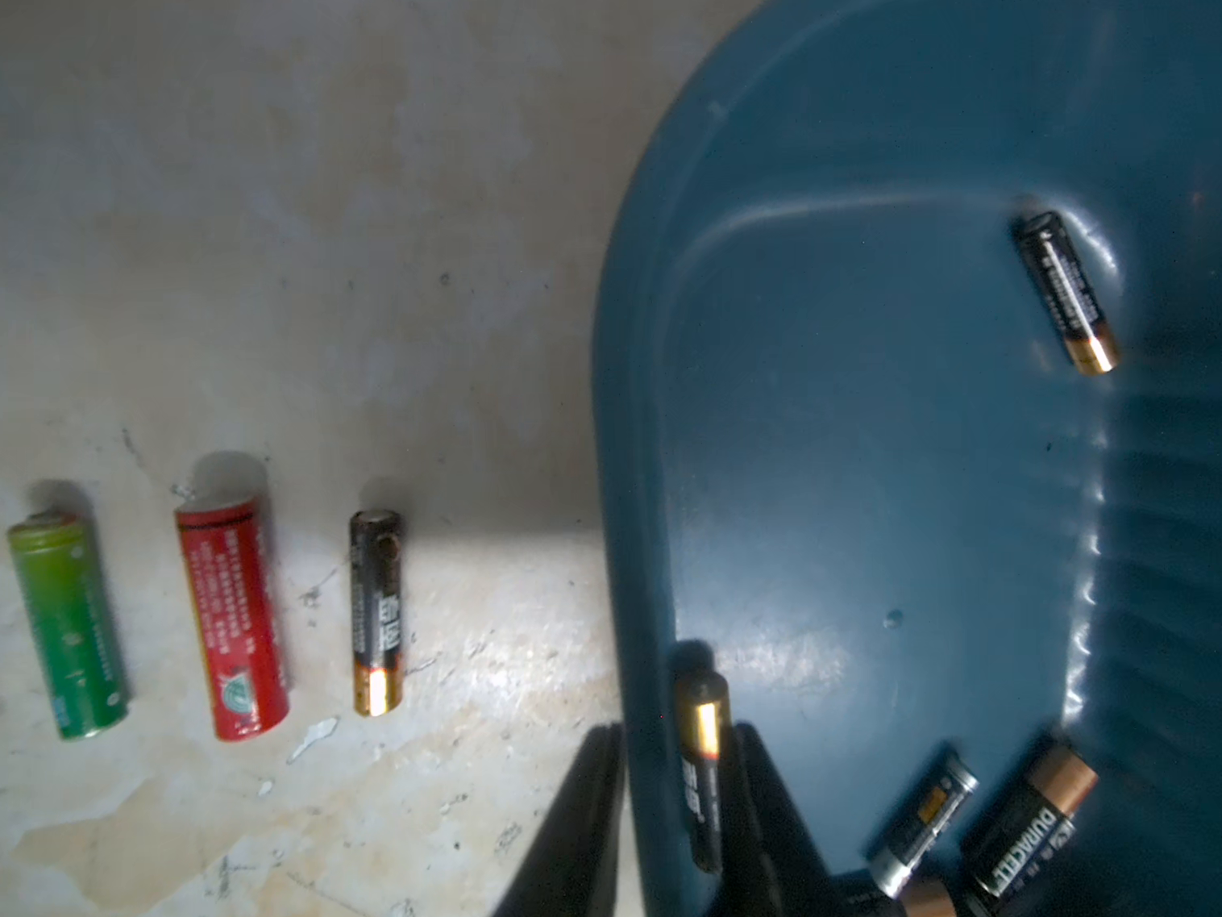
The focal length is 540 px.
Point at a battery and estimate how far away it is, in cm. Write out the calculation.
Position in the image: (218, 527)
Endpoints: (215, 498), (256, 735)
Apparent size = sqrt((256 - 215)^2 + (735 - 498)^2) = 241 px
Real size: about 4.9 cm
Depth = focal length * real size / apparent size = 540 * 4.9 / 241 = 11.0 cm
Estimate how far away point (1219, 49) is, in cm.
8.2
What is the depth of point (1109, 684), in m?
0.149
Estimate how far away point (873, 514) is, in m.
0.139
